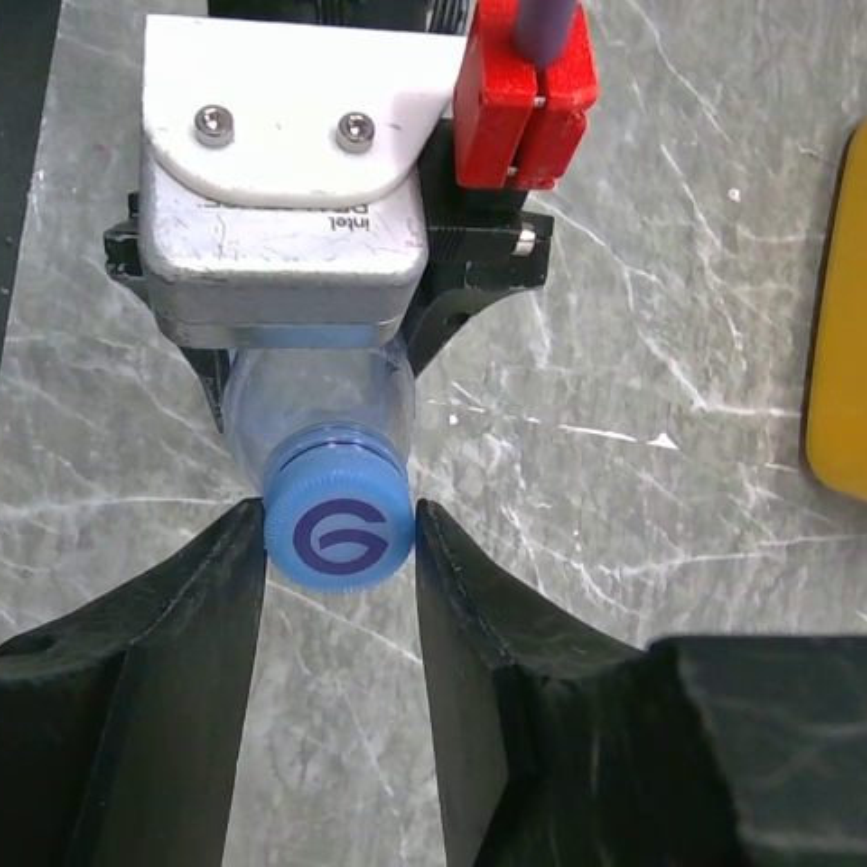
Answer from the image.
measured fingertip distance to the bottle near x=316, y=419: 2.1 centimetres
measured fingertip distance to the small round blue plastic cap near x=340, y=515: 0.7 centimetres
